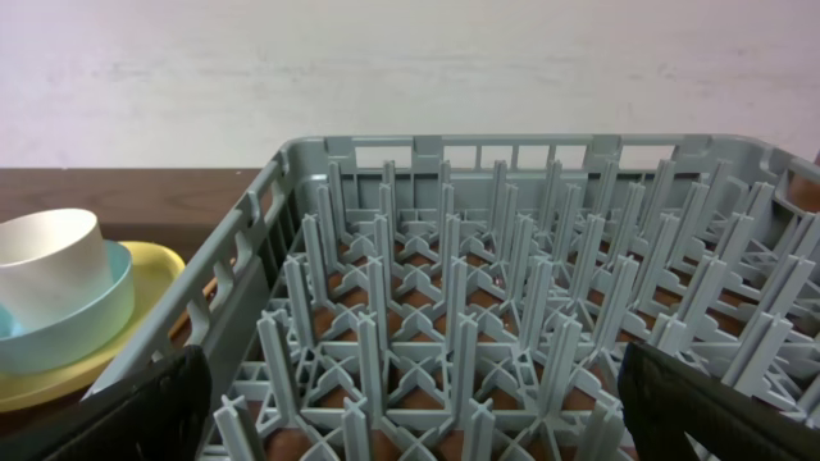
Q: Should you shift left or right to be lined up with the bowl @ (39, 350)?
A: left
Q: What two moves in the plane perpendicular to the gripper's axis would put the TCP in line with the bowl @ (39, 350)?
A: left: 24.9cm, down: 11.9cm
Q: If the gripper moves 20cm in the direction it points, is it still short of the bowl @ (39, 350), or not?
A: no
